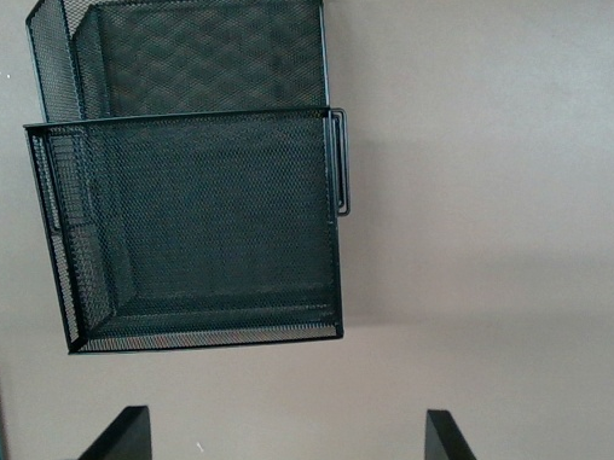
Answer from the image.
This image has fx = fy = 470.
Q: distance from camera to pixel (337, 426)?
A) 125.4 cm
B) 58.7 cm
C) 85.8 cm
A: B
Q: For this image, determine the depth of pixel (452, 153).
A) 27.0 cm
B) 52.9 cm
A: B
Q: What's the straight distance from pixel (120, 236) over to pixel (279, 41)?
A) 56.6 cm
B) 28.0 cm
C) 114.7 cm
D) 13.8 cm
A: B
Q: Depth of pixel (91, 244) from the viewer?
A) 22.5 cm
B) 47.1 cm
C) 15.5 cm
D) 32.6 cm
A: B
Q: How far does pixel (458, 188) lie from the point of view of this shot?
A) 53.5 cm
B) 32.0 cm
A: A
